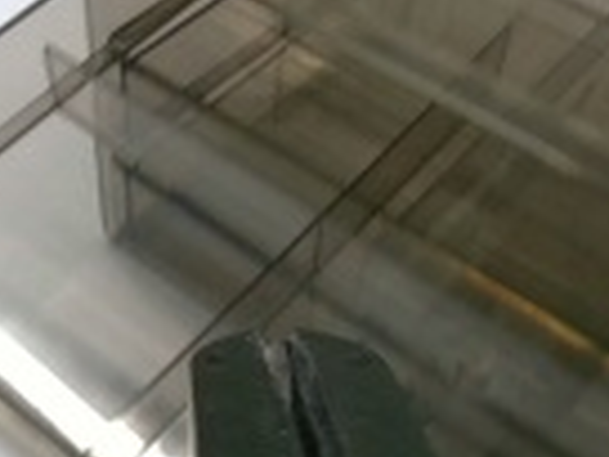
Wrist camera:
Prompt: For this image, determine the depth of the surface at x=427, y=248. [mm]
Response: The depth is 206 mm.

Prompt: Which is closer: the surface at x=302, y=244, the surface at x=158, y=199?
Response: The surface at x=302, y=244 is nearer the lens.

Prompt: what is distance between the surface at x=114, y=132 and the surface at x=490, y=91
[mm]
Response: About 97 mm.

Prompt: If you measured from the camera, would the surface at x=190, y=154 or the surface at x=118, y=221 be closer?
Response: Looks like the surface at x=190, y=154.

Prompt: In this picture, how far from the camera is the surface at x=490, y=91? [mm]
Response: 176 mm, roughly.

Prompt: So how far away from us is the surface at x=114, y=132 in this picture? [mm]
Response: It's about 235 mm away.

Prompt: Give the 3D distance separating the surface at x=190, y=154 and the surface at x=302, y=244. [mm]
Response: I'd say 37 mm.

